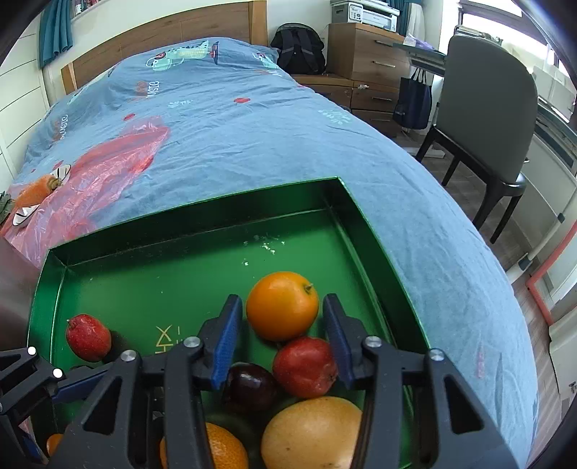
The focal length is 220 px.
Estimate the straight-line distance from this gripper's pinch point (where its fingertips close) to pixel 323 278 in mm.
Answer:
35

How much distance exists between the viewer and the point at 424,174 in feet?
0.788

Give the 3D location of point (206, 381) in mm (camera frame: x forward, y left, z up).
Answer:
(62, 26, -48)

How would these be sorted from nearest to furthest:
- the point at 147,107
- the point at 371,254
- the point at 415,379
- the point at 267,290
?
the point at 415,379 < the point at 267,290 < the point at 371,254 < the point at 147,107

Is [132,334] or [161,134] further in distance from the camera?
[161,134]

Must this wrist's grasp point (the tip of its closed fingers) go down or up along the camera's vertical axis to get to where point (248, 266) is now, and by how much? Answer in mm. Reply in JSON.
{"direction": "up", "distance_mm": 19}

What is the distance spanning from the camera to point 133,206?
0.198 meters

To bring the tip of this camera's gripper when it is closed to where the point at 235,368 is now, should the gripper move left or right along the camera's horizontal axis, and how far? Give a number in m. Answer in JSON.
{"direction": "left", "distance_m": 0.024}

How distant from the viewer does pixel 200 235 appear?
17.3 centimetres

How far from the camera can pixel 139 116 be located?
0.457 m

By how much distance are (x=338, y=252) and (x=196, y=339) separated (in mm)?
116

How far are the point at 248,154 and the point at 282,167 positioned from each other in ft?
0.176

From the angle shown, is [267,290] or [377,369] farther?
[267,290]

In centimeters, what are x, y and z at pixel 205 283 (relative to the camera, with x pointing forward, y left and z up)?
(14.8, 5.4, -2.9)

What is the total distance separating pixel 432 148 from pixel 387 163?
1.573 metres

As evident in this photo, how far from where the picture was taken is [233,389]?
8.8cm

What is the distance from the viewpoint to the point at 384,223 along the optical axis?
173 millimetres

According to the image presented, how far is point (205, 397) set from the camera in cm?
10.1

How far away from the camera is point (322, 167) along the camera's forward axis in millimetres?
229

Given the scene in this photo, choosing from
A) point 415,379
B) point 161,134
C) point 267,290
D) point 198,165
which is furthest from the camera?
point 161,134

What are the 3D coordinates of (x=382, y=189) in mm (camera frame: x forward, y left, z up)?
(203, -101, 53)

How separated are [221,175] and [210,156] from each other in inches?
2.18

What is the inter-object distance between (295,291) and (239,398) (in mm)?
61

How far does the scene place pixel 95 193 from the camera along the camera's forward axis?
186 mm

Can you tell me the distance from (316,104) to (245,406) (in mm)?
528

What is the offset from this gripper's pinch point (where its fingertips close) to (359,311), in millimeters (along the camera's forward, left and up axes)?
(2, -48, -7)

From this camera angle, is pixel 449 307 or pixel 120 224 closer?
pixel 449 307
